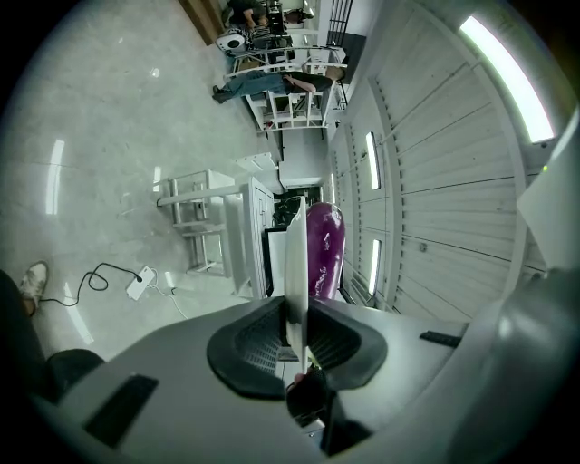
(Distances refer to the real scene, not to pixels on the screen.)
The estimated distance from point (206, 251) to point (332, 128) is 5.98m.
Point (187, 271) sits 1.04m from the camera.
Measured in 3D, the distance from point (256, 121) to point (335, 113) is 2.40m.
The distance between the lens and point (256, 121) is 3.22m.
Comparing how far point (335, 113) and point (196, 145) are from the camera, the nearer is point (196, 145).
